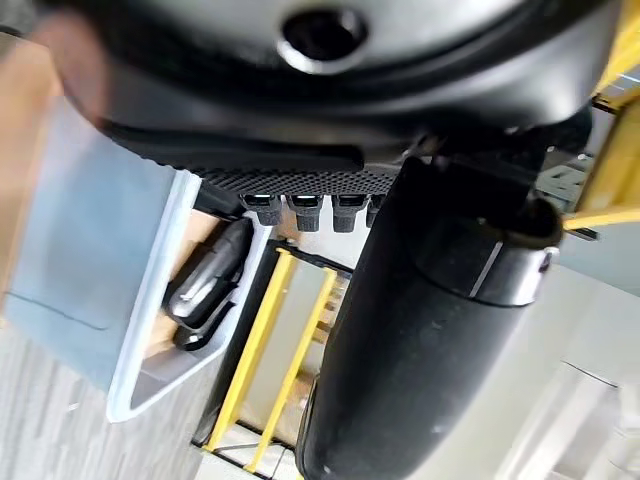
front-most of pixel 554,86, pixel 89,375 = Pixel 554,86
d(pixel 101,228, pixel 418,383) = 574 mm
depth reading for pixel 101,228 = 483 mm
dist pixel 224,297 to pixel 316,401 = 704 mm
